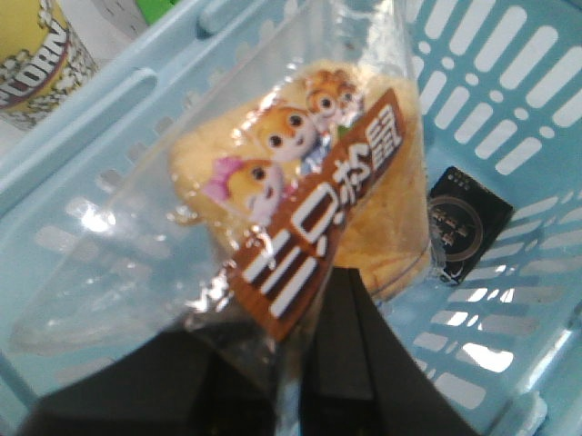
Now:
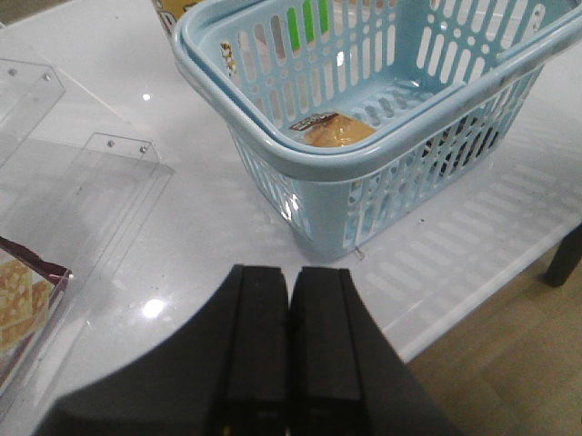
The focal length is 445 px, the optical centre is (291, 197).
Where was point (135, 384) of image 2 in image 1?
on the gripper
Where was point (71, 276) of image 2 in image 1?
out of view
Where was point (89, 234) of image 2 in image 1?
out of view
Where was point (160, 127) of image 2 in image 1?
out of view
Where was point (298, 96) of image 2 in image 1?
hidden
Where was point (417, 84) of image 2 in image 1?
hidden
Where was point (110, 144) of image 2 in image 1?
out of view
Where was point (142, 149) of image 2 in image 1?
out of view
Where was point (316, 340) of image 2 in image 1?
on the gripper
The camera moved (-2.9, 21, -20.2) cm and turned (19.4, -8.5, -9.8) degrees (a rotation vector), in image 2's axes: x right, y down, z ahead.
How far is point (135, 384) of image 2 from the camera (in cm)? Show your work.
Match in image 1: it moves with the camera, so can't triangulate
Depth by eye ≈ 6.7 cm
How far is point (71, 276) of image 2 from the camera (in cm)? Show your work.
Match in image 1: out of view, so can't triangulate
Depth by eye ≈ 45.8 cm
